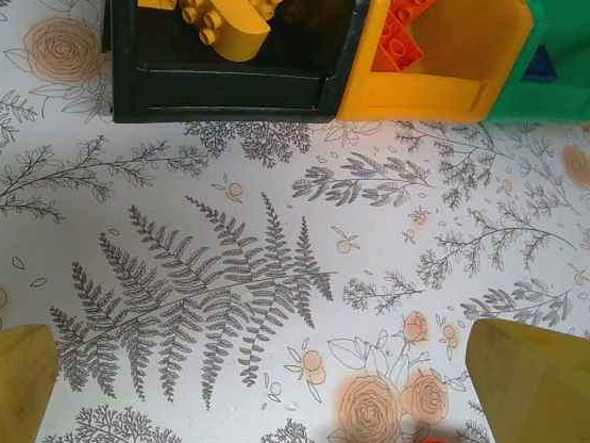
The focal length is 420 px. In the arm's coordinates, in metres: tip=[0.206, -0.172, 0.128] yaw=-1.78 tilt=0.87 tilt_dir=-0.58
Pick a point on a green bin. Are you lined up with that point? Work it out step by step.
Green bin: pixel (548, 93)
Spot straight below the gripper: (165, 340)
Error right in the picture ≈ 0.251 m
Error up in the picture ≈ 0.161 m
Picture right, in the arm's axes = (cos(yaw), sin(yaw)) = (cos(-1.78), sin(-1.78)) = (-0.208, -0.978)
Picture up, in the arm's axes = (-sin(yaw), cos(yaw)) = (0.978, -0.208)
Move = error right × picture right + error up × picture up = 0.251 × (-0.208, -0.978) + 0.161 × (0.978, -0.208) = (0.105, -0.279) m
New position = tip + move = (0.206, -0.172) + (0.105, -0.279) = (0.311, -0.451) m
Distance to move = √(0.105² + (-0.279)²) = 0.298 m
Lined up (within 0.02 m)? 0.298 ≥ 0.02, so no
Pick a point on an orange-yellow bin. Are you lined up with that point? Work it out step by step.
Orange-yellow bin: pixel (420, 93)
Spot straight below the gripper: (165, 340)
Error right in the picture ≈ 0.134 m
Error up in the picture ≈ 0.136 m
Picture right, in the arm's axes = (cos(yaw), sin(yaw)) = (cos(-1.78), sin(-1.78)) = (-0.208, -0.978)
Picture up, in the arm's axes = (-sin(yaw), cos(yaw)) = (0.978, -0.208)
Move = error right × picture right + error up × picture up = 0.134 × (-0.208, -0.978) + 0.136 × (0.978, -0.208) = (0.105, -0.159) m
New position = tip + move = (0.206, -0.172) + (0.105, -0.159) = (0.311, -0.331) m
Distance to move = √(0.105² + (-0.159)²) = 0.191 m
Lined up (within 0.02 m)? 0.191 ≥ 0.02, so no
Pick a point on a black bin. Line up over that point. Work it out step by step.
Black bin: pixel (229, 93)
Spot straight below the gripper: (165, 340)
Error right in the picture ≈ 0.016 m
Error up in the picture ≈ 0.112 m
Picture right, in the arm's axes = (cos(yaw), sin(yaw)) = (cos(-1.78), sin(-1.78)) = (-0.208, -0.978)
Picture up, in the arm's axes = (-sin(yaw), cos(yaw)) = (0.978, -0.208)
Move = error right × picture right + error up × picture up = 0.016 × (-0.208, -0.978) + 0.112 × (0.978, -0.208) = (0.106, -0.039) m
New position = tip + move = (0.206, -0.172) + (0.106, -0.039) = (0.312, -0.211) m
Distance to move = √(0.106² + (-0.039)²) = 0.113 m
Lined up before the move (within 0.02 m)? 0.113 ≥ 0.02, so no
